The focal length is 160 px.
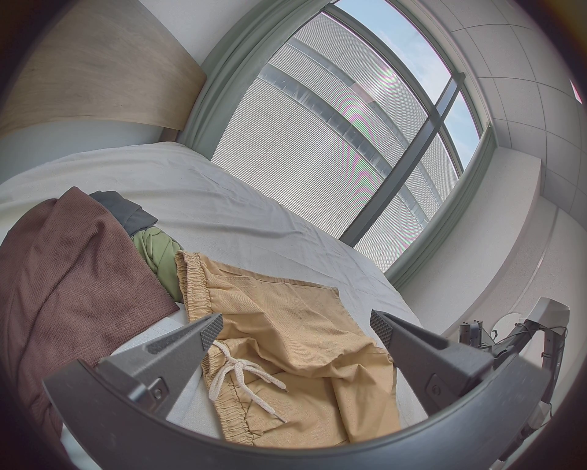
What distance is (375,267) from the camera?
1.33 meters

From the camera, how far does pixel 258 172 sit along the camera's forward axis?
103.2cm

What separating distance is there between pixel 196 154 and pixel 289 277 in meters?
0.90

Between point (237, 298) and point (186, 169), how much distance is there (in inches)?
24.57

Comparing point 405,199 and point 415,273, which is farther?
point 415,273

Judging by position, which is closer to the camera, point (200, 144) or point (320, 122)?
point (200, 144)

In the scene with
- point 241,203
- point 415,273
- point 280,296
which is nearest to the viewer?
point 280,296

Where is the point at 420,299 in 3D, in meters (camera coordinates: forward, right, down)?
(1.293, 1.327, 0.662)

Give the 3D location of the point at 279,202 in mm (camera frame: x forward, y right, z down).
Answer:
(1163, -101, -253)

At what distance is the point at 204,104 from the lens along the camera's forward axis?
0.68 meters

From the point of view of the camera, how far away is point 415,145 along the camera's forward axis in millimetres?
1052

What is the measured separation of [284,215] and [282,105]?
2.356ft

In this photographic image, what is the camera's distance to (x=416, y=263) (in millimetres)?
1464

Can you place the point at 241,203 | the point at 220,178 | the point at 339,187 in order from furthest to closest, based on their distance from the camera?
the point at 339,187
the point at 220,178
the point at 241,203

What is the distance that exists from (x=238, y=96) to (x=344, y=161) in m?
0.83

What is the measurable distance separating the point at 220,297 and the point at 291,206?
1065mm

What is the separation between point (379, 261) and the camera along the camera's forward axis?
152.2 centimetres

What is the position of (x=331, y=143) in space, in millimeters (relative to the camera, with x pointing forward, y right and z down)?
(1004, 269, -655)

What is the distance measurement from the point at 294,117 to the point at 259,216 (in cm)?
74.4

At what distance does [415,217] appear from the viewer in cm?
133.5

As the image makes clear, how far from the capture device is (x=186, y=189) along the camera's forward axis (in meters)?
0.44

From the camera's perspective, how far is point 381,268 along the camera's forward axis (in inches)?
61.90

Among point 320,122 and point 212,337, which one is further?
point 320,122
